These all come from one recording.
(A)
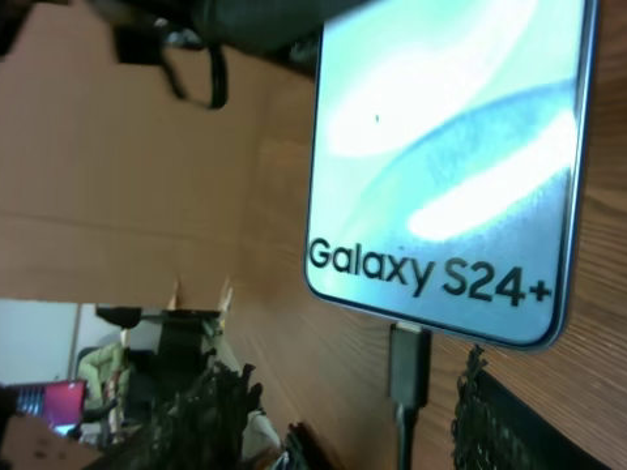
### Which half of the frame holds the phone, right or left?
Right

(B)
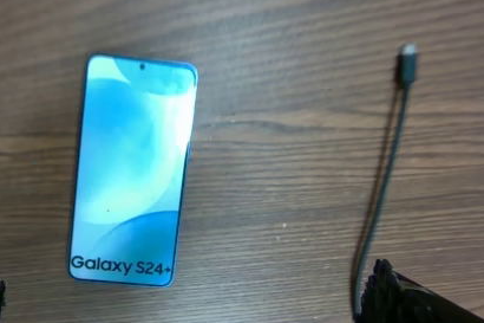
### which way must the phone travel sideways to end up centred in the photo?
Right

